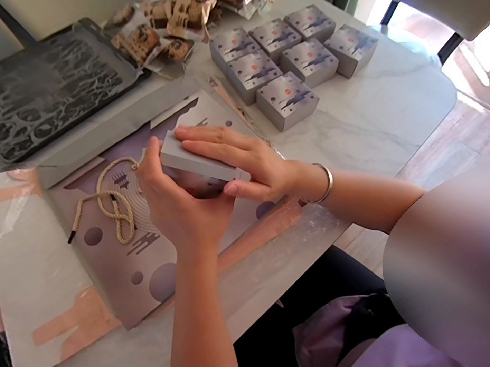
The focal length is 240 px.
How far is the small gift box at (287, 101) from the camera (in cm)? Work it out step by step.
Endpoints: (264, 115), (308, 86)
Physical size ≈ 10.6 cm
Size in pixels = √((308 - 264)² + (115 - 86)²) = 53 px
Distance from the camera = focal length · physical size / size in pixels = 240 · 10.6 / 53 = 48.0 cm
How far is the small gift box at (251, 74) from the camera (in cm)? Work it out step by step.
Endpoints: (234, 88), (272, 61)
Physical size ≈ 10.2 cm
Size in pixels = √((272 - 234)² + (88 - 61)²) = 47 px
Distance from the camera = focal length · physical size / size in pixels = 240 · 10.2 / 47 = 52.1 cm
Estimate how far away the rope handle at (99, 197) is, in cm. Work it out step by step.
Endpoints: (123, 156), (123, 245)
Physical size ≈ 15.3 cm
Size in pixels = 245 - 156 = 89 px
Distance from the camera = focal length · physical size / size in pixels = 240 · 15.3 / 89 = 41.3 cm
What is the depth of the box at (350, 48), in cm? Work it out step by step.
Endpoints: (338, 73), (374, 37)
Physical size ≈ 11.3 cm
Size in pixels = √((374 - 338)² + (73 - 37)²) = 51 px
Distance from the camera = focal length · physical size / size in pixels = 240 · 11.3 / 51 = 53.2 cm
